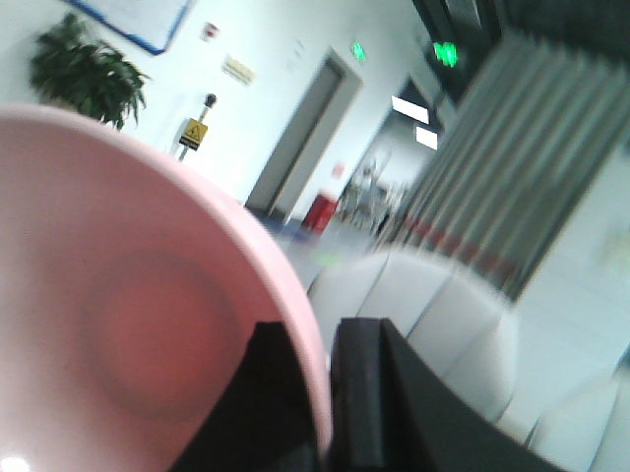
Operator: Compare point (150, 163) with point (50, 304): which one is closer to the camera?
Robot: Point (150, 163).
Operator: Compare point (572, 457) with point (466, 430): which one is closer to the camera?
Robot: Point (466, 430).
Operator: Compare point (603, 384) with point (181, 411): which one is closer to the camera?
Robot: Point (181, 411).
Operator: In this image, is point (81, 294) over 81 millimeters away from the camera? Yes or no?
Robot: Yes.
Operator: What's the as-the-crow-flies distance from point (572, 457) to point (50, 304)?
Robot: 1006 millimeters.
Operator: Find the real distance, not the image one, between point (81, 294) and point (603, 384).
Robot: 1053 millimeters.
